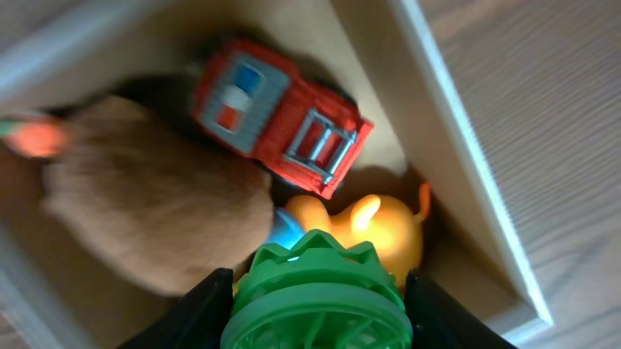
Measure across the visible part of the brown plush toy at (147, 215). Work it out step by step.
Real span: about 6.8 cm
Endpoints: (119, 273), (187, 139)
Span in the image = sqrt((187 - 119)^2 + (273 - 139)^2) = 150 px
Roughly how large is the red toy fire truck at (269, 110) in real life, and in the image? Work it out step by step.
Real span: about 8.5 cm
Endpoints: (205, 70), (352, 162)
Span in the image = sqrt((352 - 205)^2 + (162 - 70)^2) = 173 px
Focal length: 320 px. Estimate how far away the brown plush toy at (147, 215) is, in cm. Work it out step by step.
Distance from the camera = focal length * real span / span in the image = 320 * 6.8 / 150 = 14.5 cm
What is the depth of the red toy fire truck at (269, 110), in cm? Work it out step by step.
Distance from the camera = focal length * real span / span in the image = 320 * 8.5 / 173 = 15.7 cm
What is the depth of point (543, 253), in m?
0.24
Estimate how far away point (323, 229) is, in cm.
18.4
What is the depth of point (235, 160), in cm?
16.9
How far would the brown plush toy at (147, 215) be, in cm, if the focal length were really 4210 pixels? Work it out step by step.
Distance from the camera = focal length * real span / span in the image = 4210 * 6.8 / 150 = 190.9 cm
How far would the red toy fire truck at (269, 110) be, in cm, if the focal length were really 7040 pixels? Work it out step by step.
Distance from the camera = focal length * real span / span in the image = 7040 * 8.5 / 173 = 345.9 cm
